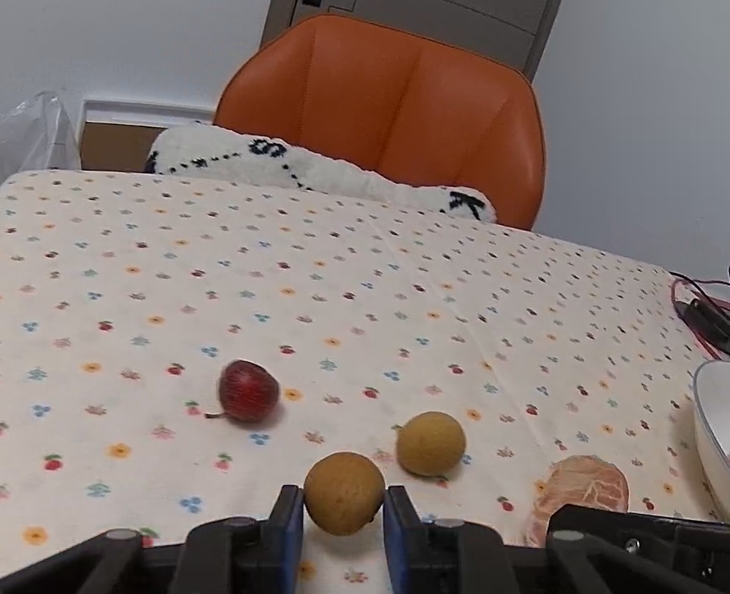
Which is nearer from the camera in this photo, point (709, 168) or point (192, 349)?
point (192, 349)

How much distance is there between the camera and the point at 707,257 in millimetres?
1033

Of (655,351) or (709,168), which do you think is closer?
(655,351)

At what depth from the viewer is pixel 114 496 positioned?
16.0cm

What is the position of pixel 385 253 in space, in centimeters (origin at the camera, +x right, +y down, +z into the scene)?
(1.5, -3.1, 39.0)

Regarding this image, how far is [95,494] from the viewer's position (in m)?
0.158

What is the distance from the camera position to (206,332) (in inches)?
9.99

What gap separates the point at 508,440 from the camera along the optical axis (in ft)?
0.801

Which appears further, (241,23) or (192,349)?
(241,23)

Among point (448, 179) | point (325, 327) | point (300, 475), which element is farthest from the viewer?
point (448, 179)

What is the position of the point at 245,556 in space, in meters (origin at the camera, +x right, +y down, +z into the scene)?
(-0.023, 0.049, 0.094)

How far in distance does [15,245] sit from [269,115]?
1.729 feet

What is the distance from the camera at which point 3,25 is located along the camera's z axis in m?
1.173

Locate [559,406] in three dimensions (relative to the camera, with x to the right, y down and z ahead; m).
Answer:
(0.107, 0.058, 0.281)

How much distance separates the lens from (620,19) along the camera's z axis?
1.299m

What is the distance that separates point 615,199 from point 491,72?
743 millimetres

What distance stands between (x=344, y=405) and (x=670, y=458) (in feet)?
0.641

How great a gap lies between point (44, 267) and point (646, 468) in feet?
1.140

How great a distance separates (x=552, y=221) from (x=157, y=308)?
1478mm

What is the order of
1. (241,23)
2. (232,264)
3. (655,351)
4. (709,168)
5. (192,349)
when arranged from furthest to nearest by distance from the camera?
(241,23)
(709,168)
(655,351)
(232,264)
(192,349)

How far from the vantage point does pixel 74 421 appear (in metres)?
0.182

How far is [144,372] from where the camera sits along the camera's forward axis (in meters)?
0.217

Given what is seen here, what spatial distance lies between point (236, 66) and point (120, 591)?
162.1 cm
